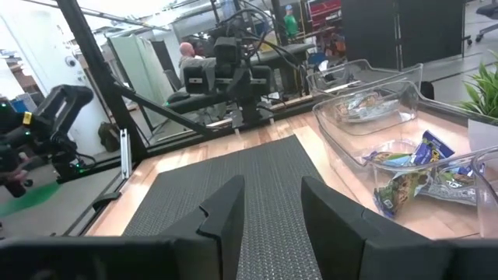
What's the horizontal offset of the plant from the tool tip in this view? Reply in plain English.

Probably 26.9 cm to the right.

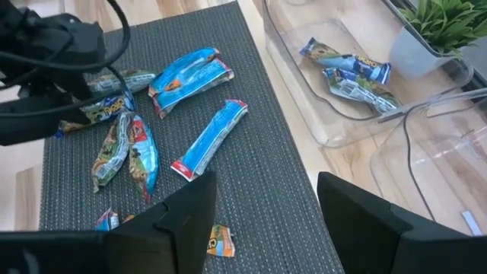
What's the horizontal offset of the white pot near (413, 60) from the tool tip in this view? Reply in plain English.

Probably 23.0 cm to the right.

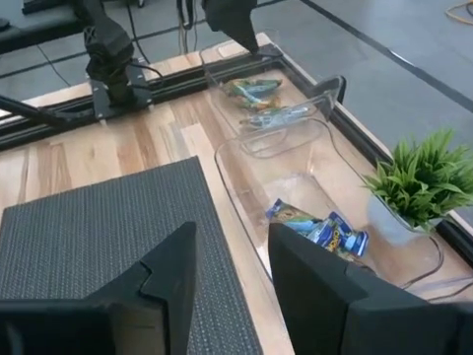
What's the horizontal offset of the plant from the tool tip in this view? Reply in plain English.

Probably 23.2 cm to the right.

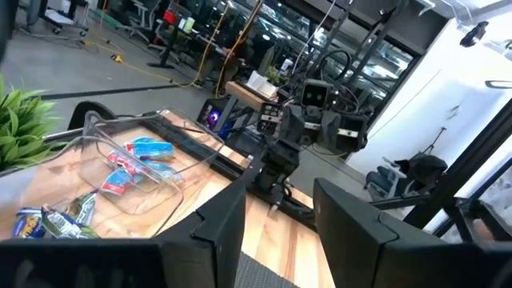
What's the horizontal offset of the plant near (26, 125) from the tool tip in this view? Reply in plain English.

Probably 27.7 cm to the left.

